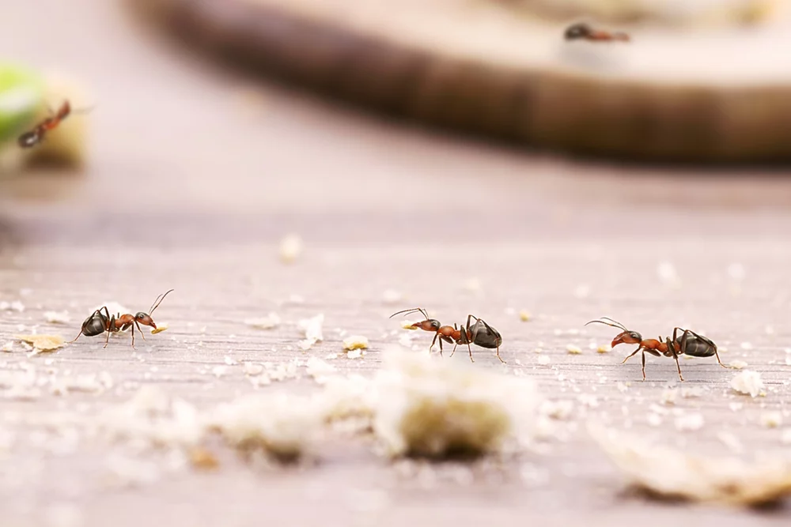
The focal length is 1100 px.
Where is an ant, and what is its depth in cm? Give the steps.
Pixel: (666, 347)
Opposite edges: (585, 325), (726, 366)
Apparent size = √((726 − 585)² + (366 − 325)²) = 147 px
Physical size ≈ 1.0 cm
Depth = focal length × physical size ÷ apparent size = 1100 × 1.0 ÷ 147 = 7.5 cm
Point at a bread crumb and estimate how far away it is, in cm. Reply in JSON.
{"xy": [448, 407], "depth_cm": 6.3}
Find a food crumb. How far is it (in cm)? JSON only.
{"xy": [42, 342], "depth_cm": 7.4}
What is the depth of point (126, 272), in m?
0.088
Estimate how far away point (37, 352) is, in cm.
7.3
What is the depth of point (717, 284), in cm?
9.2
